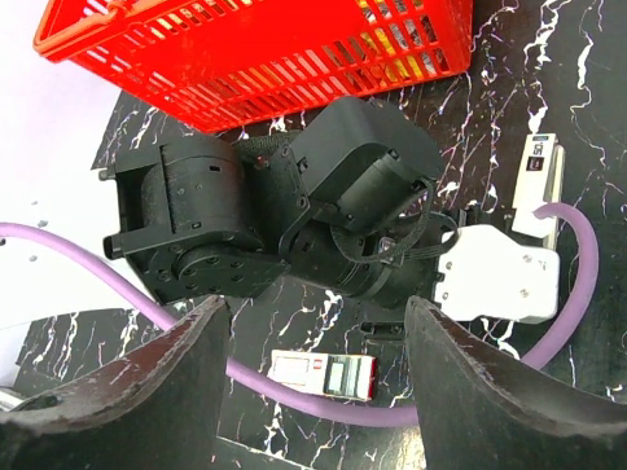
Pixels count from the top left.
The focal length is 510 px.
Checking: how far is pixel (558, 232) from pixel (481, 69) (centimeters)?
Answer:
~20.4 cm
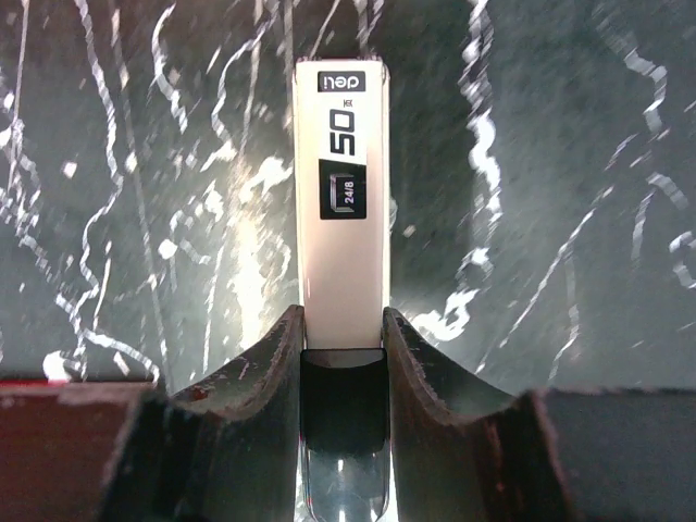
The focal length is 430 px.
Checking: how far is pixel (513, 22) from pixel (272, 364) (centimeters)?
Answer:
~12.9 cm
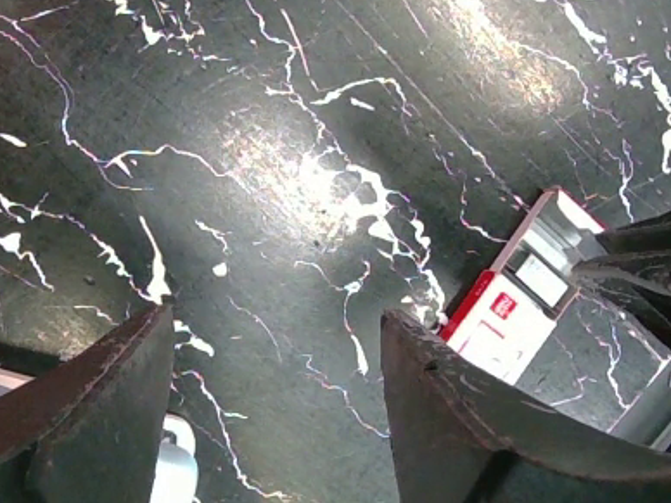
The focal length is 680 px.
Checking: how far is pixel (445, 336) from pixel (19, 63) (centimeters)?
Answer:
~20.8 cm
